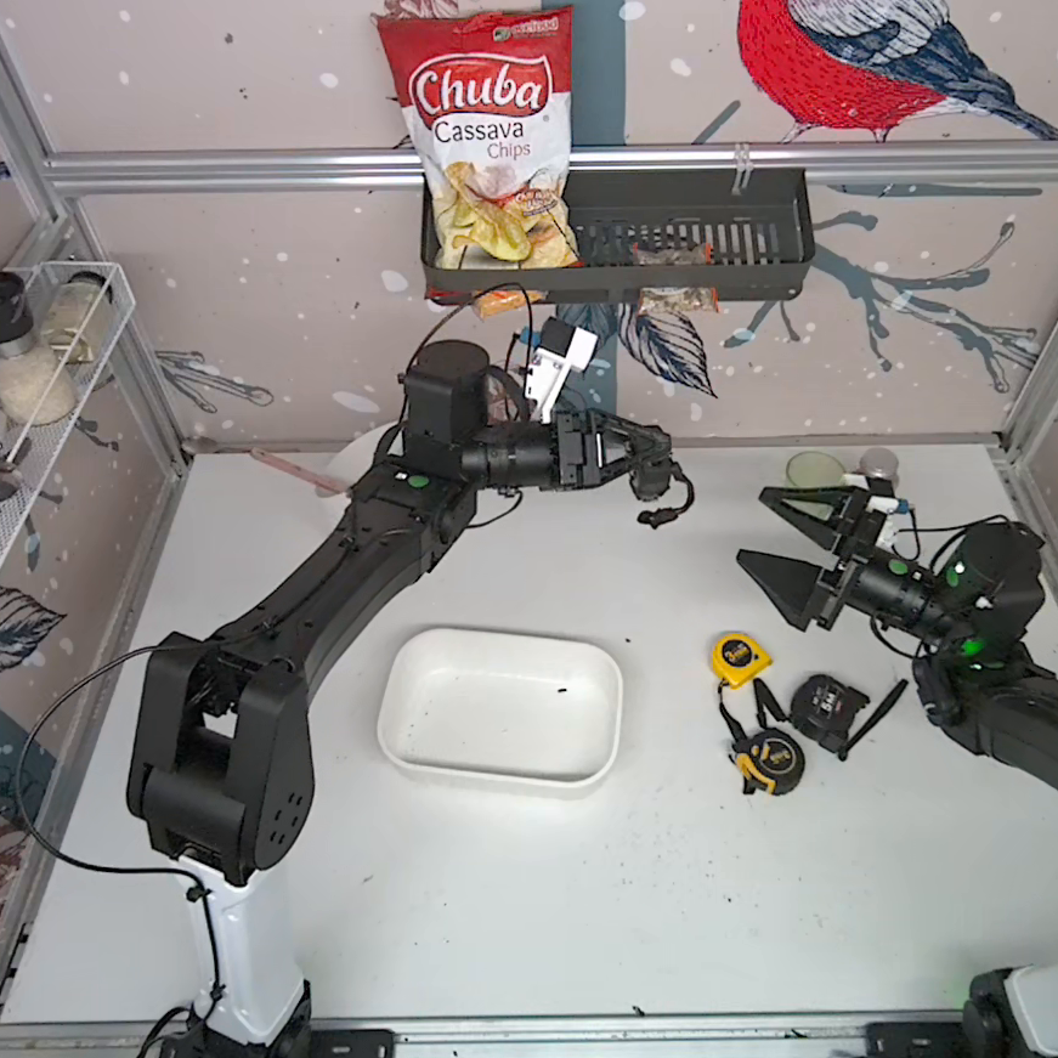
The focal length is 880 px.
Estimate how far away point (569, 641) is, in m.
0.96
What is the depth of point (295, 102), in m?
0.92
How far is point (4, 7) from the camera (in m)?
0.83
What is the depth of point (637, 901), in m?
0.85
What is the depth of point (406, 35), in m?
0.84
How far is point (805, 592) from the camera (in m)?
0.80
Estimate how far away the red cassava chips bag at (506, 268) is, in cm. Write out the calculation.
Real span ≈ 14.6 cm
Edge pixels: (435, 267), (577, 270)
Span in pixels = sqrt((577 - 435)^2 + (270 - 267)^2) = 142 px
Depth = focal length * real span / span in pixels = 880 * 14.6 / 142 = 90.5 cm
